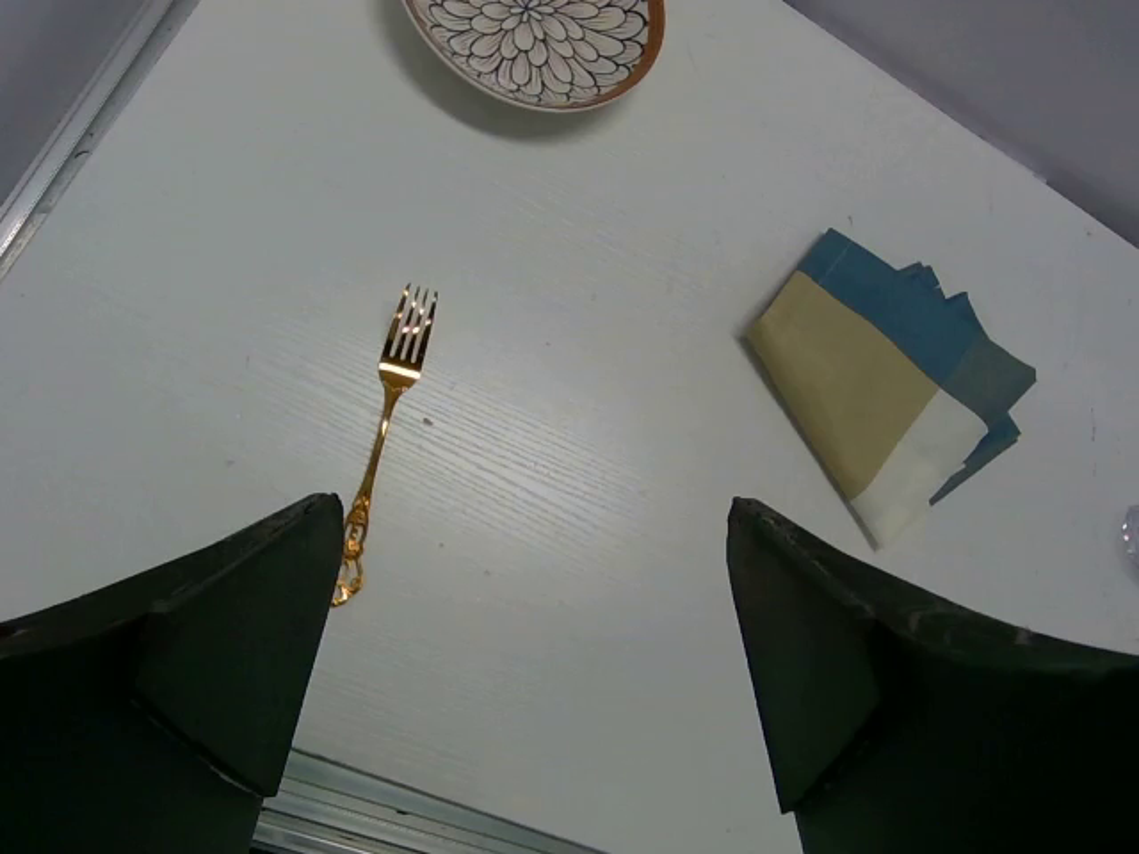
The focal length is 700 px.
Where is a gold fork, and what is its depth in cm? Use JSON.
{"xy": [404, 347], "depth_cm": 45.6}
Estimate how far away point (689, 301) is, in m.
0.532
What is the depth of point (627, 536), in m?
0.484
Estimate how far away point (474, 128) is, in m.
0.501
